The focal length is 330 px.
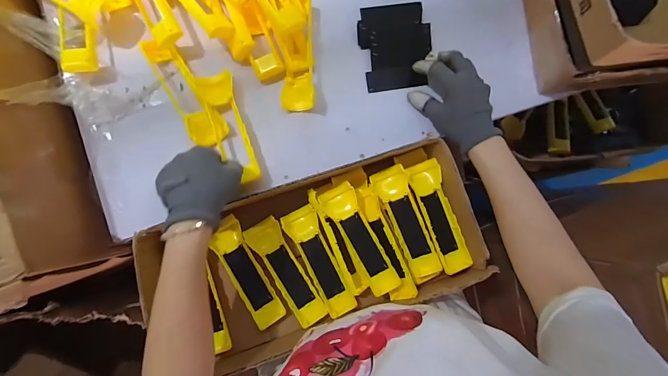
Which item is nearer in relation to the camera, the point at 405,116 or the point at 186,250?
the point at 186,250

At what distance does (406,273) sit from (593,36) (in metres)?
0.372

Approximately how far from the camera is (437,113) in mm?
455

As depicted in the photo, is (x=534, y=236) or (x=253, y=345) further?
(x=253, y=345)

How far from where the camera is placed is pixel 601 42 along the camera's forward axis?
383mm

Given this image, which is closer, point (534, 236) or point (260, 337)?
point (534, 236)

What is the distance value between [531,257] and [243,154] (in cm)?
40.3

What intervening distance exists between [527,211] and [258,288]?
1.231ft

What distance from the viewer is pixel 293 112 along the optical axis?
47.3 cm

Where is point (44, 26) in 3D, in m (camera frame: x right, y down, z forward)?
(-0.397, -0.221, 0.448)

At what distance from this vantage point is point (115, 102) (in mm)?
463

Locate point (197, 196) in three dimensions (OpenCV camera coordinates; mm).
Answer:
(-148, 10, 355)

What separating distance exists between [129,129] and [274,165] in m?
0.206

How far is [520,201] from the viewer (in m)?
0.404

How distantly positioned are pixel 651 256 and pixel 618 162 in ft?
1.071

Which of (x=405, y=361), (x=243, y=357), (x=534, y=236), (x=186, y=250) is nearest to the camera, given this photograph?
(x=405, y=361)

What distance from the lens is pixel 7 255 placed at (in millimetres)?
339

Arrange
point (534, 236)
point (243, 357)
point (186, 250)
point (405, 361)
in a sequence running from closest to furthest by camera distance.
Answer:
1. point (405, 361)
2. point (186, 250)
3. point (534, 236)
4. point (243, 357)

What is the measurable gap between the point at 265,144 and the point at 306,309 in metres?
0.248

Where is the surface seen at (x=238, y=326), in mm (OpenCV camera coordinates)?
(-136, 197, 465)

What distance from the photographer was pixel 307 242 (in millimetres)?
485

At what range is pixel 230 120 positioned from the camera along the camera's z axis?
46.4 centimetres

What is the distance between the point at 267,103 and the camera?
472 mm
